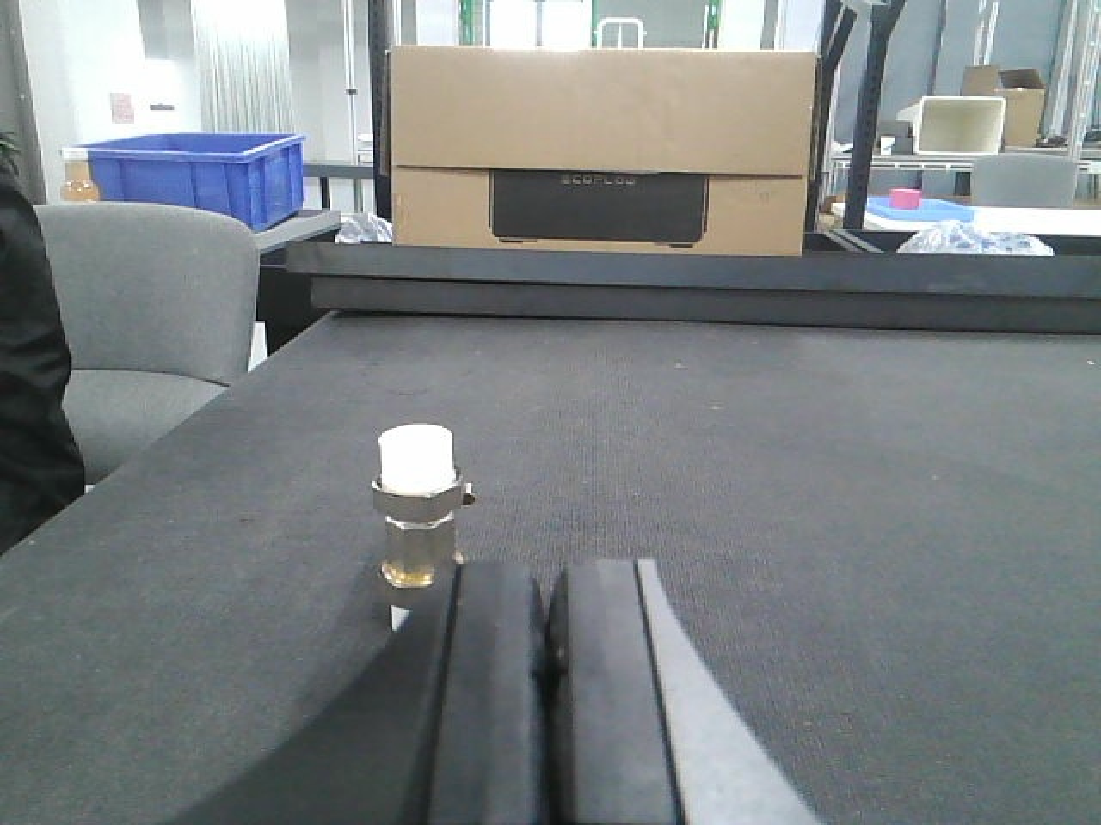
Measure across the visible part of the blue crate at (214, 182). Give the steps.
Real span ≈ 37.0 cm
Opposite edges: (93, 182), (301, 182)
Span in pixels = 301 - 93 = 208 px
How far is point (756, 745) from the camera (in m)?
0.075
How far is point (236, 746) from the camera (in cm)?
30.8
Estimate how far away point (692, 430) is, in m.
0.622
